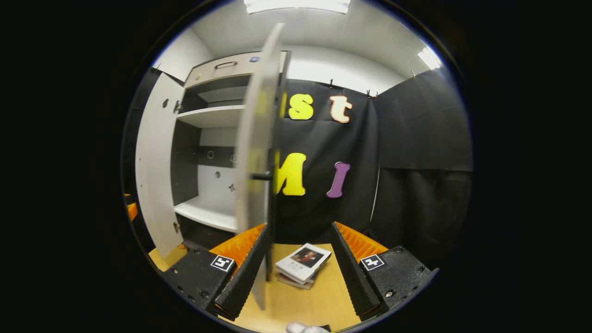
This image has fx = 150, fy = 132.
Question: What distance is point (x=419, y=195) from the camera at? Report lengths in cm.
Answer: It's roughly 68.5 cm from the lens.

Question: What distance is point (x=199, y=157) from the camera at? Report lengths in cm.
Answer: It's roughly 69.6 cm from the lens.

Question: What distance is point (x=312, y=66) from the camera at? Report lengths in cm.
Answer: It's roughly 97.6 cm from the lens.

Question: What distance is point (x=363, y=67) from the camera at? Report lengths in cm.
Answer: It's roughly 102.5 cm from the lens.

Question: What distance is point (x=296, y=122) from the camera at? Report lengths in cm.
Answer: It's roughly 93.2 cm from the lens.

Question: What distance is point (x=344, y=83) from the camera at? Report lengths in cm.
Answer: It's roughly 100.3 cm from the lens.

